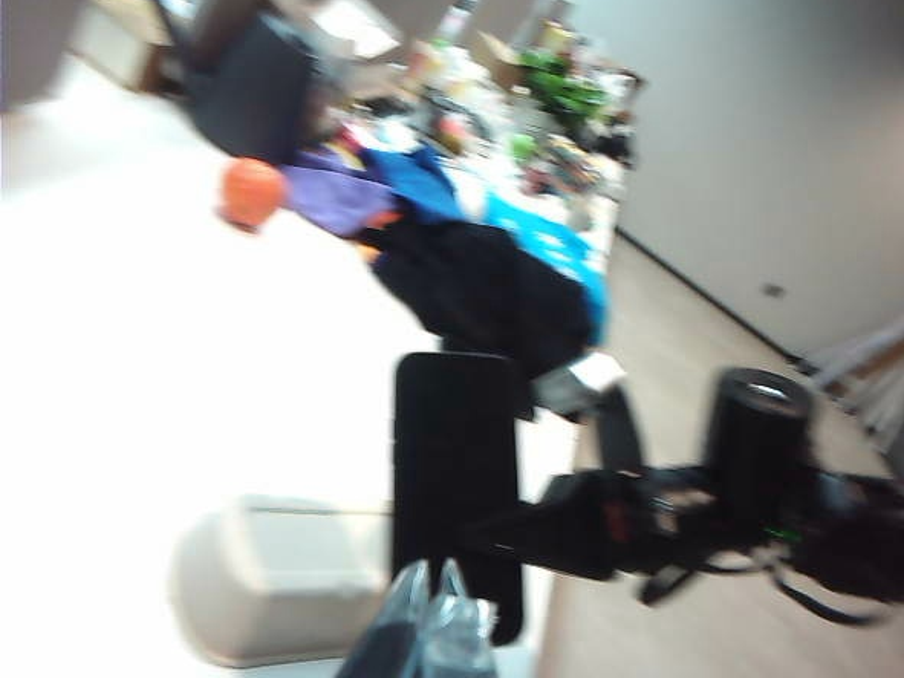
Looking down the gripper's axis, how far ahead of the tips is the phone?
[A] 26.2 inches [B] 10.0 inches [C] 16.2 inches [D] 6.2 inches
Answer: [B]
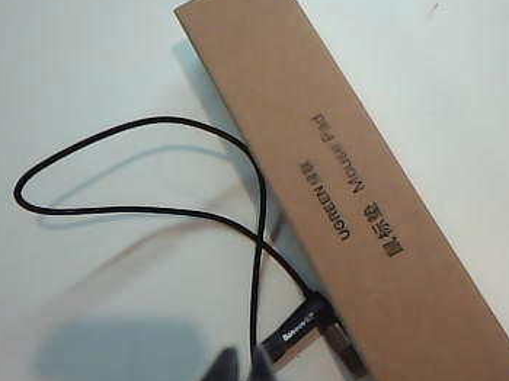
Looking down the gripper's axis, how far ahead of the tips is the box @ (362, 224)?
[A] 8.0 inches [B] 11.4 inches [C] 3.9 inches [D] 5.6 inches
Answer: [A]
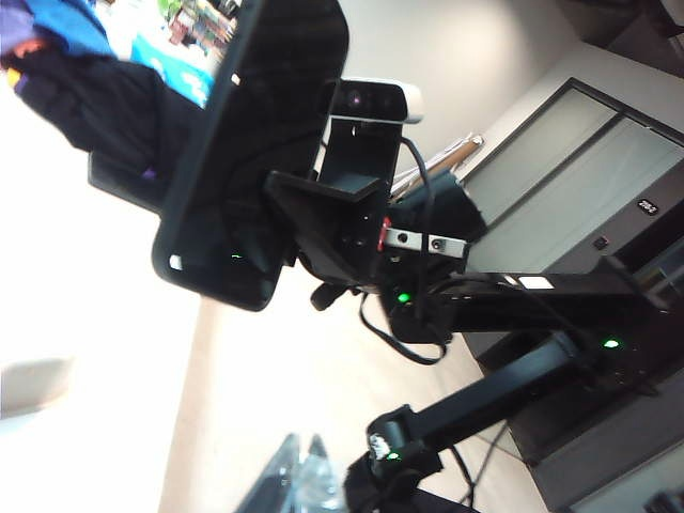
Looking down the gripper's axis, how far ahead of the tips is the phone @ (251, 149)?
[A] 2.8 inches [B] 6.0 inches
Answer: [B]
